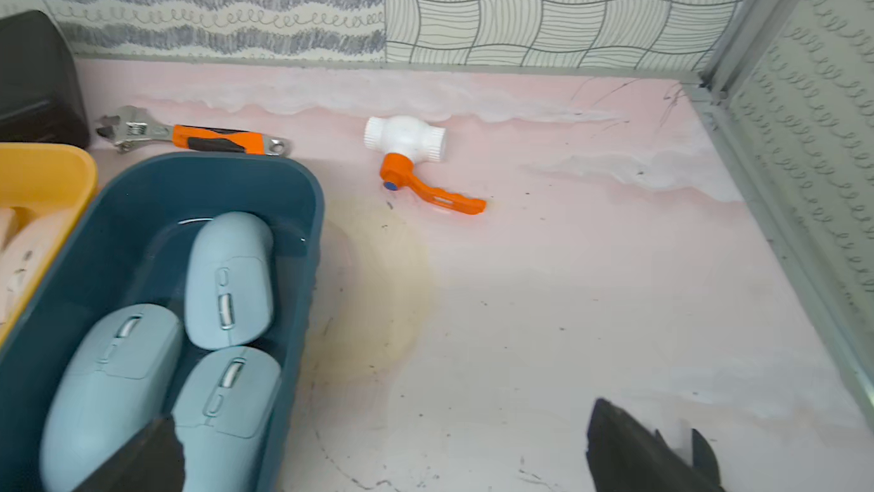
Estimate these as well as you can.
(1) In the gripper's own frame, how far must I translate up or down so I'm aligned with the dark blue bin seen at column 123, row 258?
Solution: down 0.097 m
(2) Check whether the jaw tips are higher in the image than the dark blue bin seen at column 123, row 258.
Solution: no
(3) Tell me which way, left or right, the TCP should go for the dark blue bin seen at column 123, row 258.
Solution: left
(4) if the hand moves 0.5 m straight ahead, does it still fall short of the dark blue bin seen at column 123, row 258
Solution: no
